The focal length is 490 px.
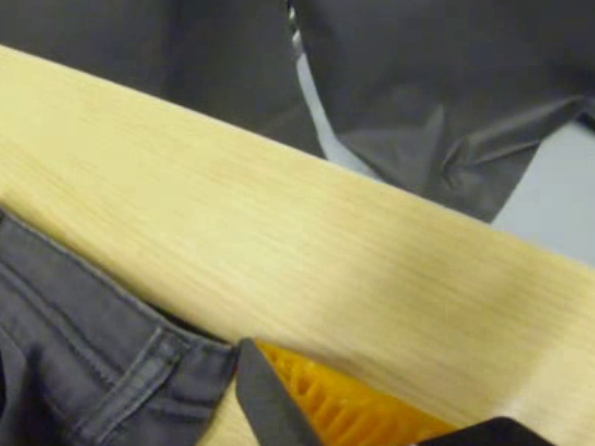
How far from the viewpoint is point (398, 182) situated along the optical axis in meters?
0.919

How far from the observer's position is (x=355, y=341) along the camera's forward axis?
0.132m

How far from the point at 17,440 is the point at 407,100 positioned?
33.42 inches

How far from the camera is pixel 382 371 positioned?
127 millimetres

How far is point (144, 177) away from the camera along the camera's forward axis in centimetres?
16.6

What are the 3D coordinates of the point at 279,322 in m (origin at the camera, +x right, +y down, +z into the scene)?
(-0.004, 0.033, 0.137)

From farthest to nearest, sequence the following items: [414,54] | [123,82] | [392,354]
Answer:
[414,54]
[123,82]
[392,354]

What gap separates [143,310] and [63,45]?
12.68 inches

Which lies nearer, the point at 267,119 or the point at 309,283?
the point at 309,283

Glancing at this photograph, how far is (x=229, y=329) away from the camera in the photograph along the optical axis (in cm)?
13.9

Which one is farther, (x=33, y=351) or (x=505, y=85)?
(x=505, y=85)

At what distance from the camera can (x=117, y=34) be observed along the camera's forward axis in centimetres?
37.6

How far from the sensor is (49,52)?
13.07 inches

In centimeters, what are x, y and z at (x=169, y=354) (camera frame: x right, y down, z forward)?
(-3.4, 4.4, 12.9)

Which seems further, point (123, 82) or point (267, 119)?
point (267, 119)

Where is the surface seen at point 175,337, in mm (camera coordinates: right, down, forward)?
(-33, 38, 130)

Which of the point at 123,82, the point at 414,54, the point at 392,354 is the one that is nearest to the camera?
the point at 392,354

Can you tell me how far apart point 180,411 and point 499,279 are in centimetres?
10.0

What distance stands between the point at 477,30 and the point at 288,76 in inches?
13.67

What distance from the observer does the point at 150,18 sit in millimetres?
394

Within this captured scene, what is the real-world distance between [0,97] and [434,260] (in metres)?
0.227

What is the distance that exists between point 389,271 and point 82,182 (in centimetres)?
12.1

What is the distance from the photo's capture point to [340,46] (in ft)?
2.357
